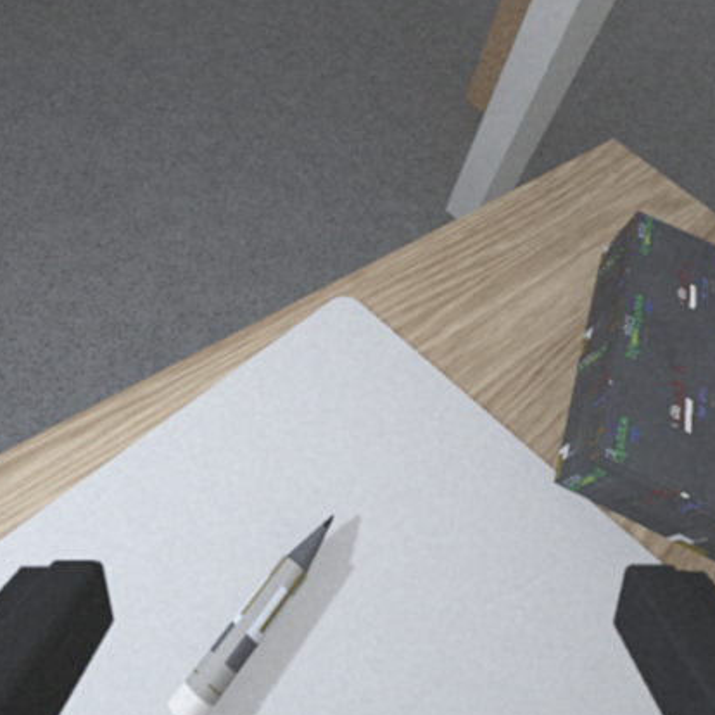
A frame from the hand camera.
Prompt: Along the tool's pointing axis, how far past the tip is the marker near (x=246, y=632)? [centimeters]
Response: About 11.2 cm, forward only.

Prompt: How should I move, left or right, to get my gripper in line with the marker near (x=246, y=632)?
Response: The answer is left.

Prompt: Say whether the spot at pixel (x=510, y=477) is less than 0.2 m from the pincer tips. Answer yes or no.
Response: No.

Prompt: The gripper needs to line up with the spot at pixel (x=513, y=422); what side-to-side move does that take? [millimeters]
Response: About 104 mm to the right.

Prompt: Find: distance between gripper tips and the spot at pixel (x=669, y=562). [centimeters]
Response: Approximately 32.0 cm.

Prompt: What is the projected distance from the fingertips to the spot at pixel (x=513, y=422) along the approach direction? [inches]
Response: Approximately 9.8 in.

